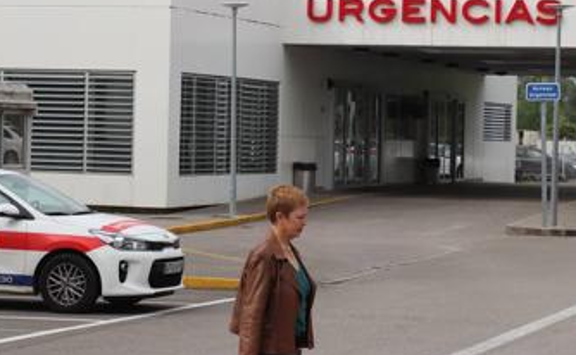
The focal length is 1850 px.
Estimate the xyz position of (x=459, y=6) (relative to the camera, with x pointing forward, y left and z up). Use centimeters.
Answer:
(4569, -422, 422)

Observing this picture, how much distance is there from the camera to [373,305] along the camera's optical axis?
69.0ft

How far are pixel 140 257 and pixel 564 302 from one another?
5.44 metres

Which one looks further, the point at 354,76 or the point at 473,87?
the point at 473,87

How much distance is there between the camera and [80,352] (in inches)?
610

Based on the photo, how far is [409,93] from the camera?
193ft

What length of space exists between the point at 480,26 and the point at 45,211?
27.5 meters

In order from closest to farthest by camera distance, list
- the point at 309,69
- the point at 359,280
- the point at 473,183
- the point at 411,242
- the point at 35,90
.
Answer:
the point at 359,280, the point at 411,242, the point at 35,90, the point at 309,69, the point at 473,183

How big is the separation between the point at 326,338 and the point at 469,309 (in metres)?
3.90

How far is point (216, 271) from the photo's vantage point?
2580 centimetres

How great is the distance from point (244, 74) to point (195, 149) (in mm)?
3098

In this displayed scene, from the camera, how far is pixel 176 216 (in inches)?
1521

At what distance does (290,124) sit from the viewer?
47245mm

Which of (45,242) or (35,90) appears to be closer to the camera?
(45,242)

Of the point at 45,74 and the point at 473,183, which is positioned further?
the point at 473,183

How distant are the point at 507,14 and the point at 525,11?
0.42m

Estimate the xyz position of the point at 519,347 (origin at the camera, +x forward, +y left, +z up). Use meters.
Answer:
(16.52, -2.06, -1.51)

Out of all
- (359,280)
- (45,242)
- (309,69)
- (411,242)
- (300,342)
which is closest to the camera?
(300,342)

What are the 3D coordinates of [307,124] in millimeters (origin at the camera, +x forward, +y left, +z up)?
(48542, -519, 1378)

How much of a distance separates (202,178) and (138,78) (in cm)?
302

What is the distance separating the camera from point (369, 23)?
46210mm

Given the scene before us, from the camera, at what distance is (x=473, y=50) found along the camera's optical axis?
1982 inches

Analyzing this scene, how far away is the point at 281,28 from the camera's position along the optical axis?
46.3 metres
